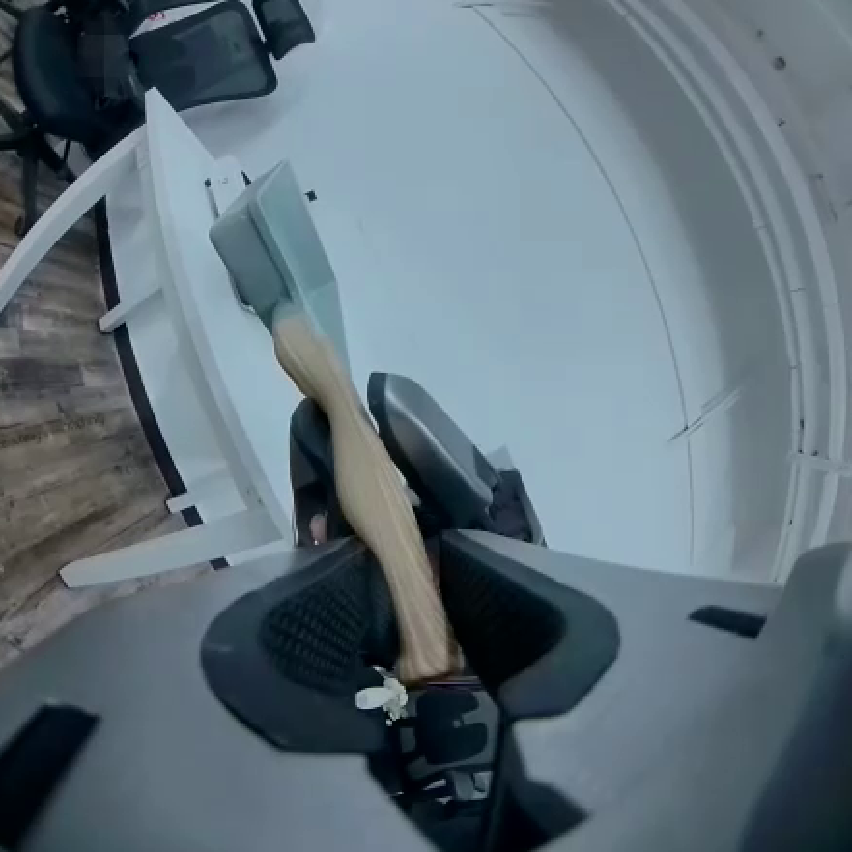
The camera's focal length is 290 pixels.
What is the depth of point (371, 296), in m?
0.97
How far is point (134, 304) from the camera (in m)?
0.87
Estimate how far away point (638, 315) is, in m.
1.02
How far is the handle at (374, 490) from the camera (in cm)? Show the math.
Physical size ≈ 2.3 cm
Opposite edges: (340, 504), (399, 481)
Size in pixels = sqrt((399 - 340)^2 + (504 - 481)^2) = 63 px
Distance = focal length * physical size / size in pixels = 290 * 2.3 / 63 = 10.6 cm
